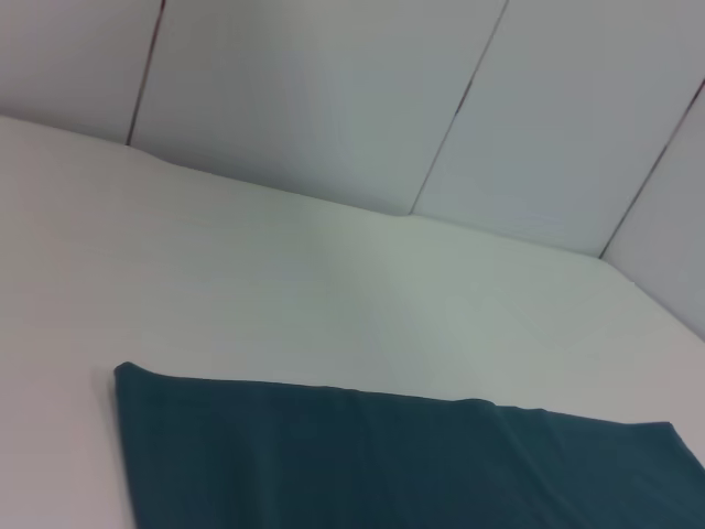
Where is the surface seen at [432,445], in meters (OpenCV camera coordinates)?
(0.065, 0.132, 0.503)

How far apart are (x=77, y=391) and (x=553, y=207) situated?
809 millimetres

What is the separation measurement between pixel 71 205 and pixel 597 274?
30.47 inches

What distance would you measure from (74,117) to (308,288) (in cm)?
34.3

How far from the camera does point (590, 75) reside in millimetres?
940

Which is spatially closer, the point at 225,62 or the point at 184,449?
the point at 184,449

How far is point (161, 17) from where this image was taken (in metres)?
0.730

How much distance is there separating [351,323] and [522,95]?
0.475 metres

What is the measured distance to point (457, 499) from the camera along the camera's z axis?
463mm

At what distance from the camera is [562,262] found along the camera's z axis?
1.035m

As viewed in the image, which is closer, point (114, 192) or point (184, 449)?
point (184, 449)

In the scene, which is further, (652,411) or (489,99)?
(489,99)

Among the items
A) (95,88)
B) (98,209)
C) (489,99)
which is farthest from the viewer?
(489,99)

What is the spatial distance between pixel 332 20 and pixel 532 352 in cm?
44.0

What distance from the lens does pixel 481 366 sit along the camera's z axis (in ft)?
2.123

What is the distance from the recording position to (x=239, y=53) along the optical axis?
0.773 metres

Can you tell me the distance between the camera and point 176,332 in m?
0.514

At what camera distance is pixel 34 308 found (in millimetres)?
478

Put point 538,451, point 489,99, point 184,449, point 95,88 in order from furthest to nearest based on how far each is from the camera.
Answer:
point 489,99, point 95,88, point 538,451, point 184,449

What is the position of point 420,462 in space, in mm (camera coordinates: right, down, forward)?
(53, 138, 481)

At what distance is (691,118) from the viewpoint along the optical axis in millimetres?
1030

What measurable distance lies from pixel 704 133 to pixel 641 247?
19.1 centimetres

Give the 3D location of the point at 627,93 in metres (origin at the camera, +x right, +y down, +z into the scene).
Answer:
(0.406, -0.253, 0.977)
